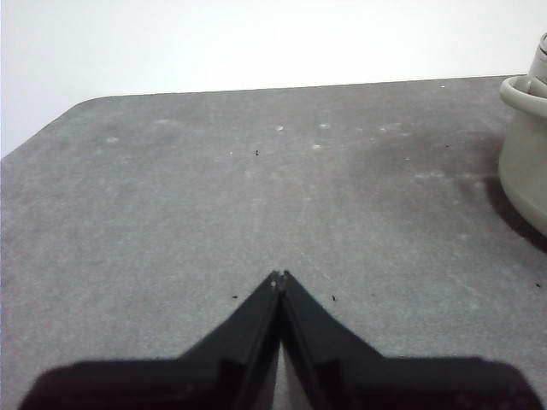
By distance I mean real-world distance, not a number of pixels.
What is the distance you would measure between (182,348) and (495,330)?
7.89 inches

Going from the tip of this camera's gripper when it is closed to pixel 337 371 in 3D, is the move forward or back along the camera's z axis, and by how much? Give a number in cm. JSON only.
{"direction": "back", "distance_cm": 6.8}

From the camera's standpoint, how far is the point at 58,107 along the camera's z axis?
733mm

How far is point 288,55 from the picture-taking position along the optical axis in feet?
2.23

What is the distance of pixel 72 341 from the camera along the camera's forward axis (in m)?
0.26

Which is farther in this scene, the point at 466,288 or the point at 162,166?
the point at 162,166

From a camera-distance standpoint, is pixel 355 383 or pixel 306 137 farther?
pixel 306 137

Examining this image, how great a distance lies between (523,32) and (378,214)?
0.53 metres

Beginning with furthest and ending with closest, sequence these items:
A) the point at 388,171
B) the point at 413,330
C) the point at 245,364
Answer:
the point at 388,171, the point at 413,330, the point at 245,364

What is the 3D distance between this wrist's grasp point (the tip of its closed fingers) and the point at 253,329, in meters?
0.03

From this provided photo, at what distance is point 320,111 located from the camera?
59.6 centimetres

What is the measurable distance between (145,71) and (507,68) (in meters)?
0.64

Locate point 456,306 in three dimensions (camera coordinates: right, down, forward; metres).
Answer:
(0.121, 0.069, 0.268)

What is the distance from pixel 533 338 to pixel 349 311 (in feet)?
0.37

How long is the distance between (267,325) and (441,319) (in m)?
0.20

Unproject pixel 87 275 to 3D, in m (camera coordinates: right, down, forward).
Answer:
(-0.154, 0.056, 0.312)

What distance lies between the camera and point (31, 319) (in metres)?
0.28

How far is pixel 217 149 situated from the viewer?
49.9 centimetres

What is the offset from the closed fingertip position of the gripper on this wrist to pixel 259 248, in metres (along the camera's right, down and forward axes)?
(-0.018, 0.007, 0.206)

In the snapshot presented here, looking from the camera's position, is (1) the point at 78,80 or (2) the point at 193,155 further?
(1) the point at 78,80

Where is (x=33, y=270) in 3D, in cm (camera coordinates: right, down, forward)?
(-20.3, 5.4, 32.2)

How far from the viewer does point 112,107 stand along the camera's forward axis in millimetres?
676

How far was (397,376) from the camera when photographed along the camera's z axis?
2.11 inches

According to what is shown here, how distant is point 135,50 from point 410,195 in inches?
21.50

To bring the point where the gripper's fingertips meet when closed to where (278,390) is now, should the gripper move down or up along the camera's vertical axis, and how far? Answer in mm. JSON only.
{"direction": "down", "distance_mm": 77}

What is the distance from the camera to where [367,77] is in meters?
0.70

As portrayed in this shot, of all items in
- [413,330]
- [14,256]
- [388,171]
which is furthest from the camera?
[388,171]
